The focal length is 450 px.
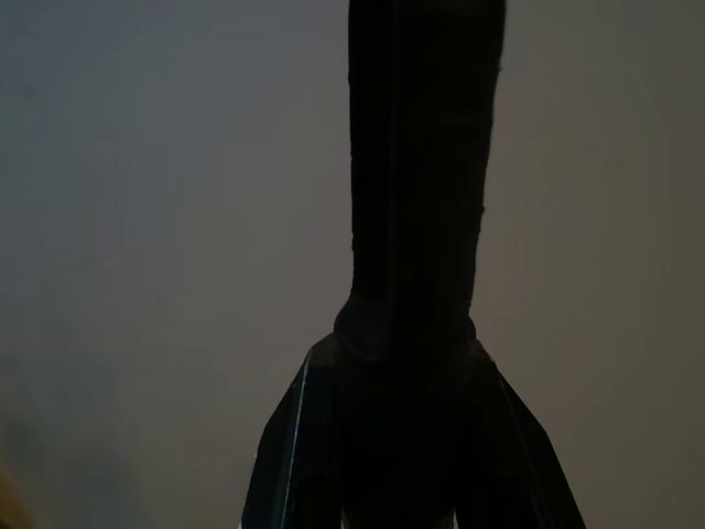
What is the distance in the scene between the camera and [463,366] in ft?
0.233

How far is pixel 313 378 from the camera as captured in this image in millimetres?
75

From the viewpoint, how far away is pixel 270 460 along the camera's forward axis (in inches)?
2.58

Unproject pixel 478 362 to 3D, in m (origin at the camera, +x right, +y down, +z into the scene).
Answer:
(0.022, 0.018, 0.078)

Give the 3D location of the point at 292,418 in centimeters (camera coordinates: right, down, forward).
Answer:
(-0.9, 2.5, 6.9)

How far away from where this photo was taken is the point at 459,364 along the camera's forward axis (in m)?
0.070

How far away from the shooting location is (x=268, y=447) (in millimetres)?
67

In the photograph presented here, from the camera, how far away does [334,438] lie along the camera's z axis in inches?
2.65

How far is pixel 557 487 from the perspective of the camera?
0.207ft

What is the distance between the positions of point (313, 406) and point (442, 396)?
0.80 inches

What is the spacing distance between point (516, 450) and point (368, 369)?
0.024 m

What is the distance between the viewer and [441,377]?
6.9cm

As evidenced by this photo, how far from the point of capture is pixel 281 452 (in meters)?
0.066

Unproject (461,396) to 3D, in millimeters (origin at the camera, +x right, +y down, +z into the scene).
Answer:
(17, 22, 71)
